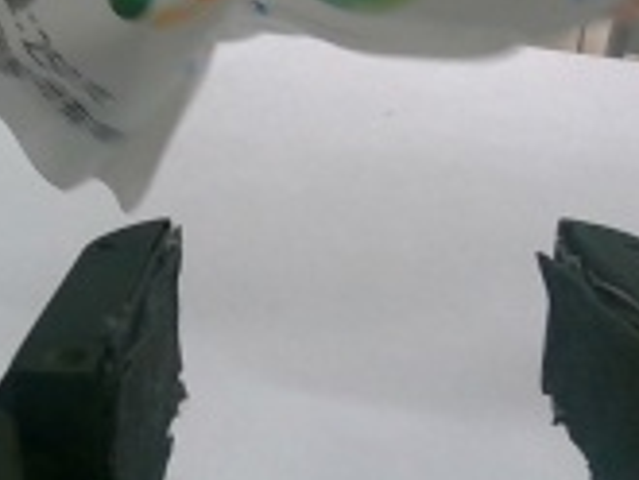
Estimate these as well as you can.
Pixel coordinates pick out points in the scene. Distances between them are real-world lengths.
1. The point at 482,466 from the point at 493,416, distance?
0.019 m.
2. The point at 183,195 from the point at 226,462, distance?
0.137 m.
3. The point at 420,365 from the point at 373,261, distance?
0.055 m.
